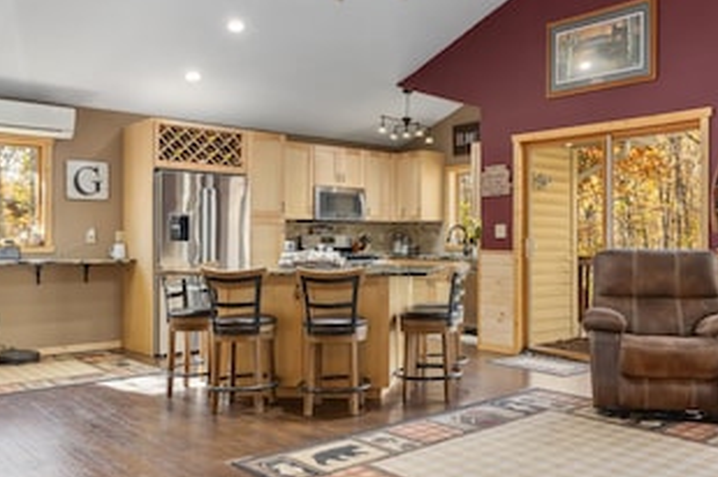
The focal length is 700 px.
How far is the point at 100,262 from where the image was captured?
7.28 metres

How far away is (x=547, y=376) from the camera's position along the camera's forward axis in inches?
221

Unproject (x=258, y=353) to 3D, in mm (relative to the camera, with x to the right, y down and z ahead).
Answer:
(-635, 763, 4754)

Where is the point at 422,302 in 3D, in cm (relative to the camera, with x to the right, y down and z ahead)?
(54, 52, 566)

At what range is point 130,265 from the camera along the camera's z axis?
753 cm

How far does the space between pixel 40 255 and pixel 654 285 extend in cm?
566

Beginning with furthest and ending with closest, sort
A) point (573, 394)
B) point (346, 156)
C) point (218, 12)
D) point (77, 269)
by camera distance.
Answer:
point (346, 156) → point (77, 269) → point (218, 12) → point (573, 394)

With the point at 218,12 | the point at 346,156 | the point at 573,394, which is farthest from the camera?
the point at 346,156

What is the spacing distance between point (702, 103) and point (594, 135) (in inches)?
42.1

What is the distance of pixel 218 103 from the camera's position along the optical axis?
7713mm

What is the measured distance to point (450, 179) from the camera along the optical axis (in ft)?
30.4

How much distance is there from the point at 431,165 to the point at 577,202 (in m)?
2.43

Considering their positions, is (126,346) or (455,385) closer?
(455,385)

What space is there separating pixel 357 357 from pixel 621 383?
5.59 ft

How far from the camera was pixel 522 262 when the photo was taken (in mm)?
6740

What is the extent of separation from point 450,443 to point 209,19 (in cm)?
426

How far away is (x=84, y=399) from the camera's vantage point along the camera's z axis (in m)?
5.21

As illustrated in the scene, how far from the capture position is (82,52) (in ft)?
21.2

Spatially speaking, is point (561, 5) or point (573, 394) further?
point (561, 5)

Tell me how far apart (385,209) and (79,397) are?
193 inches

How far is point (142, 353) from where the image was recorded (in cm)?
722

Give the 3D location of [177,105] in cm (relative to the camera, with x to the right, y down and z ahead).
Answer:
(-183, -138, 766)
